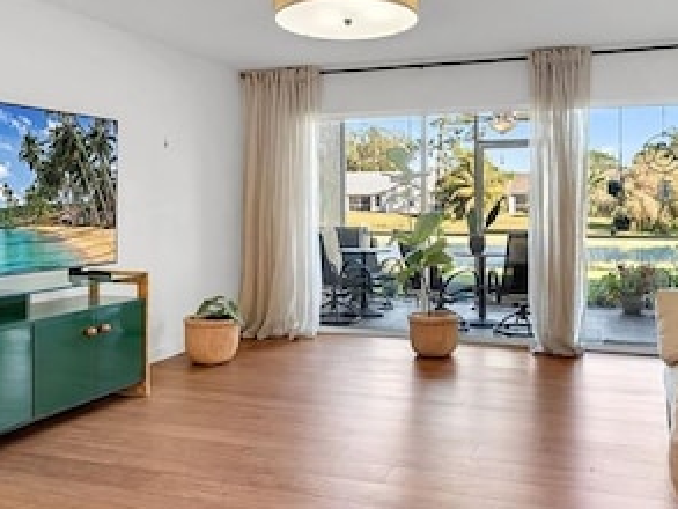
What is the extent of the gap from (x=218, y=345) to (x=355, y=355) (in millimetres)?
1037

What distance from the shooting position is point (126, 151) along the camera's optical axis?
465 cm

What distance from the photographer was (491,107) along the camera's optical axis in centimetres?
516

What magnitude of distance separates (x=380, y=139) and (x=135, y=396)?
306 cm

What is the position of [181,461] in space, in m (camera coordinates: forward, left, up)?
(3.10, 0.70, -0.94)

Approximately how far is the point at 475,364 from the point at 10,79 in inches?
138

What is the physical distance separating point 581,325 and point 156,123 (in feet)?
11.8

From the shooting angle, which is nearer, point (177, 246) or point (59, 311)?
point (59, 311)

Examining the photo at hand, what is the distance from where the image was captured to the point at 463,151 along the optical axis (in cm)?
556

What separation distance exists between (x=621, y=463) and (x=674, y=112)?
3.14 m

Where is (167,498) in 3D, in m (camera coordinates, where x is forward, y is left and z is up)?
(2.72, 0.66, -0.96)

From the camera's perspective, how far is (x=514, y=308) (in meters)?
5.70

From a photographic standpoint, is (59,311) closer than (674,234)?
Yes

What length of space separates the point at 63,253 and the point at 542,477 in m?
2.90

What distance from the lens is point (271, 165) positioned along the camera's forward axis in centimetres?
575

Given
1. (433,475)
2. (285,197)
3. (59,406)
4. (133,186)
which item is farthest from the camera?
(285,197)

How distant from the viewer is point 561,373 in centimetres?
435

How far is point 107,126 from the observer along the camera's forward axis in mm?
4158

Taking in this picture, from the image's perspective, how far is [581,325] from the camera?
4822mm

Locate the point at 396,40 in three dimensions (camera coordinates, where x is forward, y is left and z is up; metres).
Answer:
(4.63, -0.45, 1.60)

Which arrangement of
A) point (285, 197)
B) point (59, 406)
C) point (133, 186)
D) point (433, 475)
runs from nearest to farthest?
point (433, 475) < point (59, 406) < point (133, 186) < point (285, 197)

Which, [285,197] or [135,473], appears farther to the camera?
[285,197]

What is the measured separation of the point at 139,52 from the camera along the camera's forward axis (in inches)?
186
